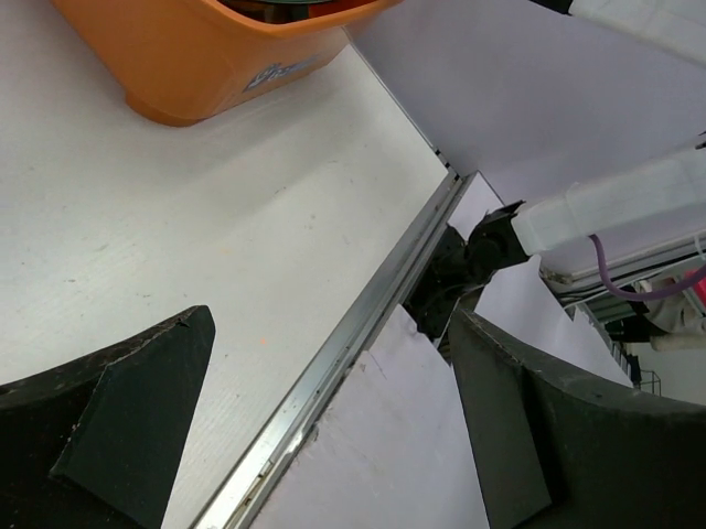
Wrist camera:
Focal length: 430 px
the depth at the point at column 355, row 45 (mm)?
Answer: 778
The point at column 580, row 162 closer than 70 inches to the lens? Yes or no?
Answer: yes
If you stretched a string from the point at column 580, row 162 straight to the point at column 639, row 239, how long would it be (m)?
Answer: 0.179
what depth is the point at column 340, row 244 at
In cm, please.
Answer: 53.7
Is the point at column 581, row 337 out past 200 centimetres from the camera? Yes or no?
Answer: no
